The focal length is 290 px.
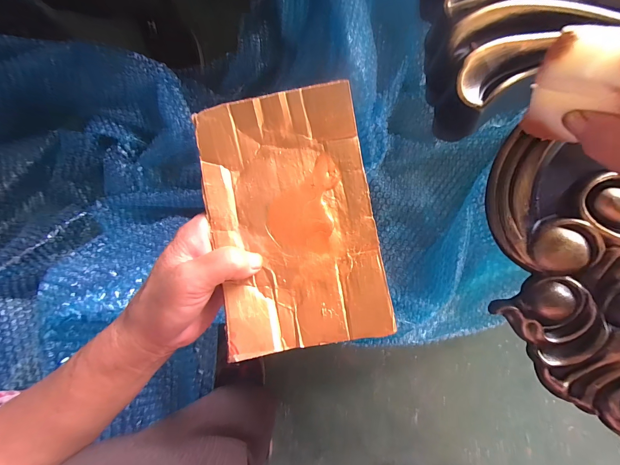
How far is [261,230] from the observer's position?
0.204 meters

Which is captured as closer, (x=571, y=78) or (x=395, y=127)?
(x=571, y=78)

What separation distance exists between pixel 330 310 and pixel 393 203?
34.2 centimetres

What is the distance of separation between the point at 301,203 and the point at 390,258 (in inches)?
12.95

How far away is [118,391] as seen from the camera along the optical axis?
7.71 inches

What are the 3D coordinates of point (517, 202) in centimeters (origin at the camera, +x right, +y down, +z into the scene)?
(14.5, -2.1, 19.9)

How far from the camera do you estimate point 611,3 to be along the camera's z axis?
19.3 centimetres

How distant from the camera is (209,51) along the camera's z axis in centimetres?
57.5

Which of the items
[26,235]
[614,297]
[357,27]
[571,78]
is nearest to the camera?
[571,78]

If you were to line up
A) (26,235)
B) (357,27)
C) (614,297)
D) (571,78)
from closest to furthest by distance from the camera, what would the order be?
(571,78)
(614,297)
(357,27)
(26,235)

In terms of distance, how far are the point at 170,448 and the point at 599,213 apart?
0.349 m

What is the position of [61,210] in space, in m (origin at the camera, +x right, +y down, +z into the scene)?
(-0.456, -0.041, 0.525)

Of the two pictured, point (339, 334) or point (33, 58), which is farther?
point (33, 58)

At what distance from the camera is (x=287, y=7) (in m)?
0.494

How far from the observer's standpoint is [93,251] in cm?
38.2

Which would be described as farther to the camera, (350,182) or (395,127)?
(395,127)

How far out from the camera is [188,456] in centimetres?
22.5

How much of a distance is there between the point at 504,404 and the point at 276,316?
492mm

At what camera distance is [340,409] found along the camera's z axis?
0.506 meters

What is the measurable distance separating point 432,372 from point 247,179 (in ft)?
1.540

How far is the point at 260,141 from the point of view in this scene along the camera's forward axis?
0.663 feet

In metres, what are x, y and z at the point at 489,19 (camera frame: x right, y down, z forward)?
(0.128, -0.152, 0.204)

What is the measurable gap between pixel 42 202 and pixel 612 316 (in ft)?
2.651
